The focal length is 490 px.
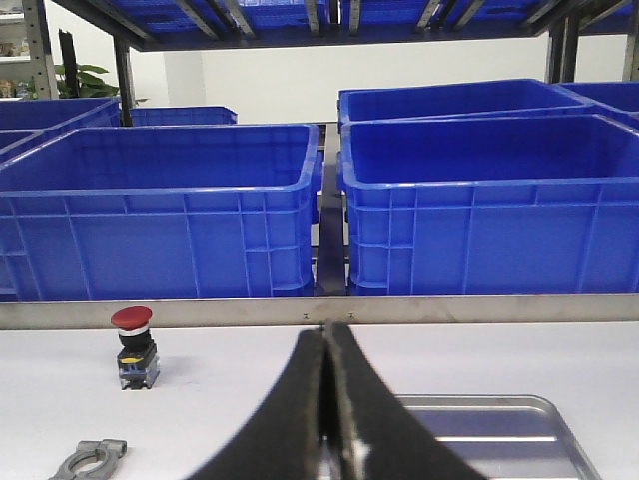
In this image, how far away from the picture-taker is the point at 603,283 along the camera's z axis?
0.588 metres

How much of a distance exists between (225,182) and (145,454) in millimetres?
533

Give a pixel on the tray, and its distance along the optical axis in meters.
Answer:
(499, 431), 0.412 meters

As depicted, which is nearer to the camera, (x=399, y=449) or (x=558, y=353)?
(x=399, y=449)

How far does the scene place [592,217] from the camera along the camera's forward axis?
552mm

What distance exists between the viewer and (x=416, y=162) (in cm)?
83.9

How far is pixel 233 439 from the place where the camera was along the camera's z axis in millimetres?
72

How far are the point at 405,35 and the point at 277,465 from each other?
2396mm

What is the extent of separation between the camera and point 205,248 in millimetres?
591

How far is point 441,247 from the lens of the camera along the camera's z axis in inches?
22.75

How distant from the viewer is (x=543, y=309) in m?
0.594

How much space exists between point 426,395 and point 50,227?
1.520 ft

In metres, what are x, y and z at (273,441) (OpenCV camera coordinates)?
(-0.006, 0.030, 0.070)

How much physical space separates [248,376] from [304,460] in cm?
46.4

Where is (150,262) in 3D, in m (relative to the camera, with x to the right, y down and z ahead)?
(-0.203, 0.041, 0.603)

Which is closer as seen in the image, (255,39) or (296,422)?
(296,422)

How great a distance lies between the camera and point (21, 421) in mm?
454

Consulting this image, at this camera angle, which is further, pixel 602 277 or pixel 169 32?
pixel 169 32
